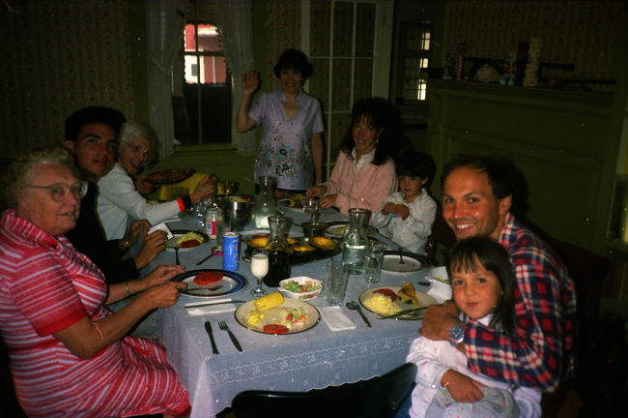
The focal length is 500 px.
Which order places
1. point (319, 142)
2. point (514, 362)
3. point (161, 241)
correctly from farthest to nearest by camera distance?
1. point (319, 142)
2. point (161, 241)
3. point (514, 362)

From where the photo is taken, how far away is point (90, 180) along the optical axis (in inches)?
100

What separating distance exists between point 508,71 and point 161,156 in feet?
10.5

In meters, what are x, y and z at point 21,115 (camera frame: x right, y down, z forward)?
(-2.59, -0.82, 4.38)

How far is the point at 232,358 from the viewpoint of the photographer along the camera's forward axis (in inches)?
57.3

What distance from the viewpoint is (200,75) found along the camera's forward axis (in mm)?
5016

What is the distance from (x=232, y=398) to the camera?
4.83ft

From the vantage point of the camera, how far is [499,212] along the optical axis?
1.62 metres

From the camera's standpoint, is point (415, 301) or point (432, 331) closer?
point (432, 331)

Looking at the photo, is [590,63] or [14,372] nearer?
[14,372]

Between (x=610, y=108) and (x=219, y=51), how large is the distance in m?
3.43

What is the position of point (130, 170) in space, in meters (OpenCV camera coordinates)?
(-1.05, -0.22, 2.85)

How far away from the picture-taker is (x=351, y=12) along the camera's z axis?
509 cm

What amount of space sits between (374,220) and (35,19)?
348 cm

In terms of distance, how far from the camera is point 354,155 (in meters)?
3.38

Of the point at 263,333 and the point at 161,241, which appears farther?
the point at 161,241

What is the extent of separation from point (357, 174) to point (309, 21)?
243 cm

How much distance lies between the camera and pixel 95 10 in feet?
14.3

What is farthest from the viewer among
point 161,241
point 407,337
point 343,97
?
point 343,97

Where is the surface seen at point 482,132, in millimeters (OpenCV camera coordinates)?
(1454, -663, 4273)

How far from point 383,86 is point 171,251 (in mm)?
3708

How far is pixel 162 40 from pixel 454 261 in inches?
156

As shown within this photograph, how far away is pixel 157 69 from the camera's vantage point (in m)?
4.61
